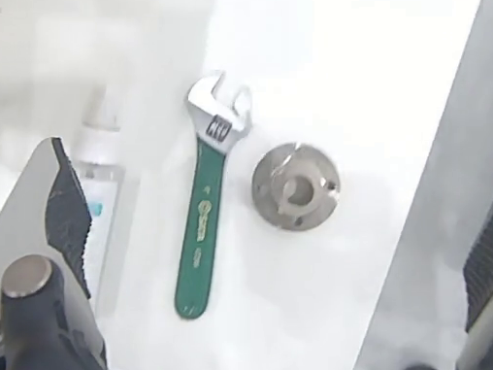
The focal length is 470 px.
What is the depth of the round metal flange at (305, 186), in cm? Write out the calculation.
Actual size ~ 5.5 cm
Edges: (252, 186), (340, 186)
Size in the image = 340 - 252 = 88 px
Distance = focal length * actual size / size in the image = 470 * 5.5 / 88 = 29.4 cm
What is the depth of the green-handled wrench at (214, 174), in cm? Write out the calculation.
Actual size ~ 14.8 cm
Edges: (206, 307), (221, 74)
Size in the image = sqrt((221 - 206)**2 + (307 - 74)**2) = 233 px
Distance = focal length * actual size / size in the image = 470 * 14.8 / 233 = 29.9 cm
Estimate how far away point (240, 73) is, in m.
0.297
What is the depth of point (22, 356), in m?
0.068
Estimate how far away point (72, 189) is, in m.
0.109
